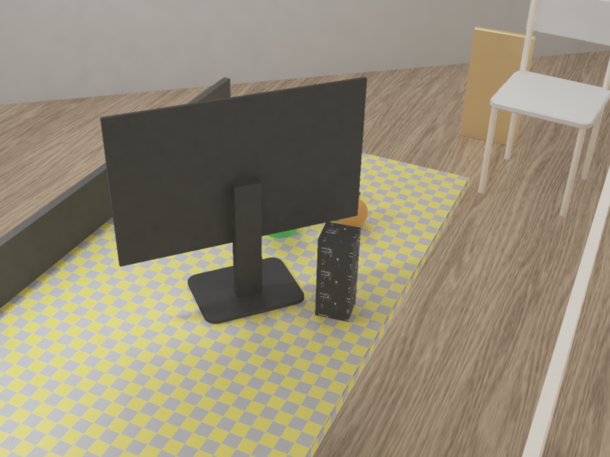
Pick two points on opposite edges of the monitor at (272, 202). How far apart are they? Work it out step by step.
Real span: about 51.2 cm
Edges: (114, 227), (359, 189)
Apparent span = sqrt((359 - 114)^2 + (227 - 189)^2) = 248 px
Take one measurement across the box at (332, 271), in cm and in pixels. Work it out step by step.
Real span: about 8.1 cm
Edges: (317, 270), (357, 273)
Apparent span = sqrt((357 - 317)^2 + (273 - 270)^2) = 40 px
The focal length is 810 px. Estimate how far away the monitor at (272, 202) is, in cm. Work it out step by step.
Depth = focal length * real span / apparent span = 810 * 51.2 / 248 = 167.2 cm
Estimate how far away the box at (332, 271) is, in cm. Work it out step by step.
Depth = focal length * real span / apparent span = 810 * 8.1 / 40 = 164.0 cm
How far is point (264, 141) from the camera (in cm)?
156.4
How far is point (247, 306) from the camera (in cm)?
168.9
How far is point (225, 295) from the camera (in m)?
1.717
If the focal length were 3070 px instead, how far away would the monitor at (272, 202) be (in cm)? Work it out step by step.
Depth = focal length * real span / apparent span = 3070 * 51.2 / 248 = 633.8 cm
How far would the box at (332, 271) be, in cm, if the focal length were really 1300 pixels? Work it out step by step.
Depth = focal length * real span / apparent span = 1300 * 8.1 / 40 = 263.2 cm
